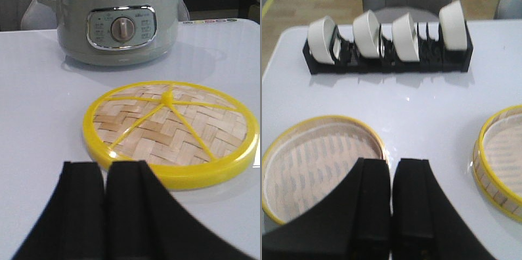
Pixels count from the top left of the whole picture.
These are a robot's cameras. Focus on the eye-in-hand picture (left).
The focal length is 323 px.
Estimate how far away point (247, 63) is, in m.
0.611
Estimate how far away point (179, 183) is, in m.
0.332
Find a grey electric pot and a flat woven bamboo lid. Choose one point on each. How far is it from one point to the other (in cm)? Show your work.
Grey electric pot: pixel (116, 14), depth ≈ 54.0 cm
Flat woven bamboo lid: pixel (169, 134), depth ≈ 37.0 cm
Difference in the image plane ≈ 18.9 cm
Depth difference = 54.0 - 37.0 = 17.0 cm
Total distance = √(difference in the image plane² + depth difference²) = √(18.9² + 17.0²) = 25.4 cm
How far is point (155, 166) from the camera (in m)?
0.342
